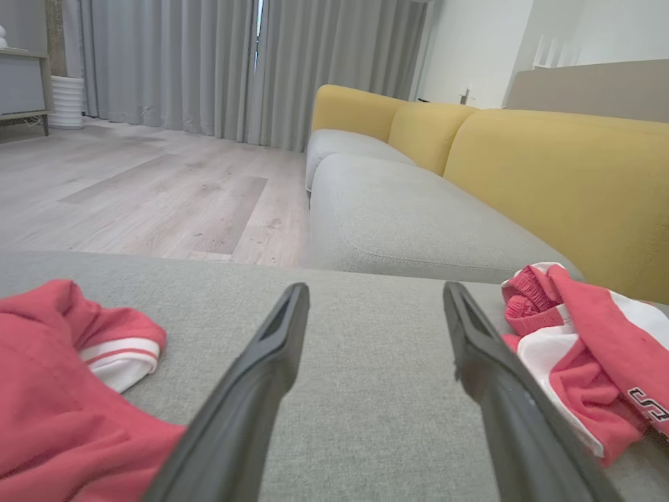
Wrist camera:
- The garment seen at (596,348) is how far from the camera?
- 229 millimeters
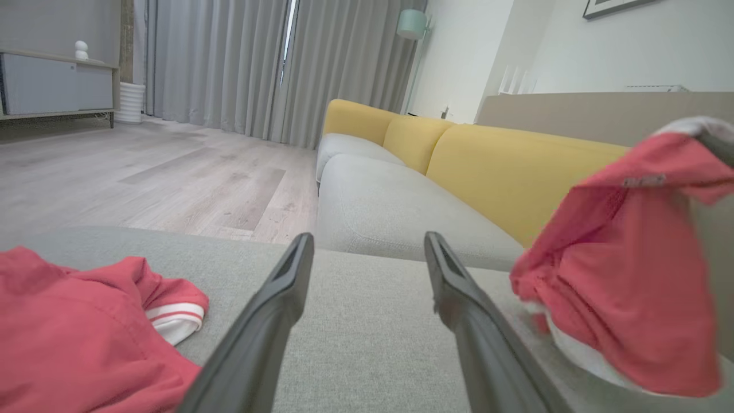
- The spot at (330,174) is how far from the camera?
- 1251 millimeters
